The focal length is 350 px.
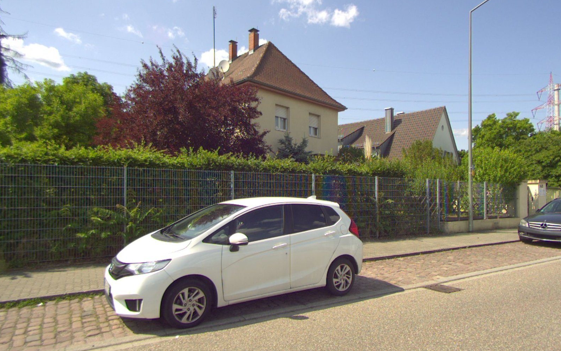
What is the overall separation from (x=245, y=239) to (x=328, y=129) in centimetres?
1992

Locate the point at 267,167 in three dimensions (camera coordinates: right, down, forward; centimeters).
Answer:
(-38, -22, 984)

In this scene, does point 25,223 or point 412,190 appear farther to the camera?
point 412,190

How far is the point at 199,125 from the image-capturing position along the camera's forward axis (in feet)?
42.6

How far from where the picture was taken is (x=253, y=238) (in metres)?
4.65

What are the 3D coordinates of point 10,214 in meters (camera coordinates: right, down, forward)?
(-5.47, 0.75, 6.89)

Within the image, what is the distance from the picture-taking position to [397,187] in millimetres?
13522

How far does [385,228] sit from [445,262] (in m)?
3.92

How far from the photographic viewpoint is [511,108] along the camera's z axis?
30.7m

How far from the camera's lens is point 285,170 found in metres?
9.99

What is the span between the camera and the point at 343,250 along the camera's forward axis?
5523mm

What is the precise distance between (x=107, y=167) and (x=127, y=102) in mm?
5848

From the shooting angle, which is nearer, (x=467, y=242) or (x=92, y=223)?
(x=92, y=223)

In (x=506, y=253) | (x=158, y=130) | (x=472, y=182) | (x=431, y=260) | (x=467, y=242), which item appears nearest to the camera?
(x=431, y=260)

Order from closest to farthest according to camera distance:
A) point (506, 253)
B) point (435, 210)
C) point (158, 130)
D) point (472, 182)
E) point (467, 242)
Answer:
point (506, 253), point (467, 242), point (435, 210), point (158, 130), point (472, 182)

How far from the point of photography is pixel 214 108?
1341 centimetres

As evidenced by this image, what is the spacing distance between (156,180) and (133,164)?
0.65m

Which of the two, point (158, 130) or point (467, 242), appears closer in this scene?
point (467, 242)

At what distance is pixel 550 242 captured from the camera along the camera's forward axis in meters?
10.5

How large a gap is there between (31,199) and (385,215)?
9.80 meters

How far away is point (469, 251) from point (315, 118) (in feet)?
50.3

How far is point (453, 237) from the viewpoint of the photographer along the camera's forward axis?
11047mm

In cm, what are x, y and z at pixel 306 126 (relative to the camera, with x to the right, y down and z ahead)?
(166, -297, 2221)
